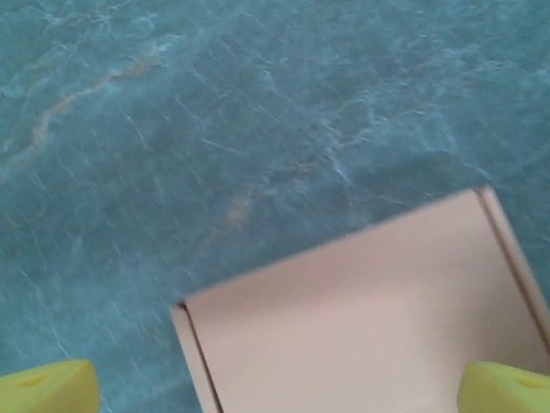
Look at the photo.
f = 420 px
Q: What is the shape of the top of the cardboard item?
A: Flat and rectangular
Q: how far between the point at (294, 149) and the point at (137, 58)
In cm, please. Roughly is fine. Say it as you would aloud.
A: ten centimetres
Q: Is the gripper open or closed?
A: Open
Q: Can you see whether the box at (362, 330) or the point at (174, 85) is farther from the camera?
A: the point at (174, 85)
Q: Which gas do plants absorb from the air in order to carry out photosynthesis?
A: Plants absorb carbon dioxide for photosynthesis.
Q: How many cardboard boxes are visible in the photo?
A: There is one cardboard box visible.
